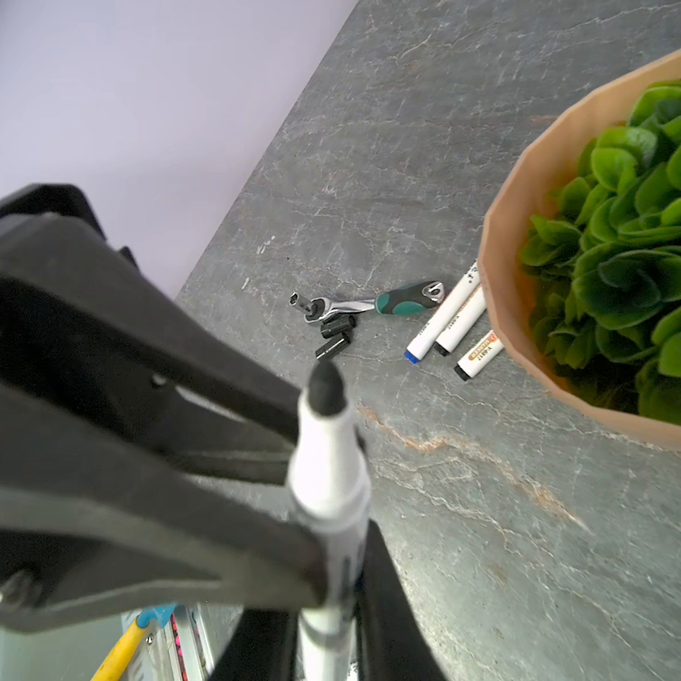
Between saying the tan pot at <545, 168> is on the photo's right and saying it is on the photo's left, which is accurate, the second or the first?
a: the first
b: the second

a: the first

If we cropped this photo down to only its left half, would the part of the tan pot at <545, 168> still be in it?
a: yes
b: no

b: no

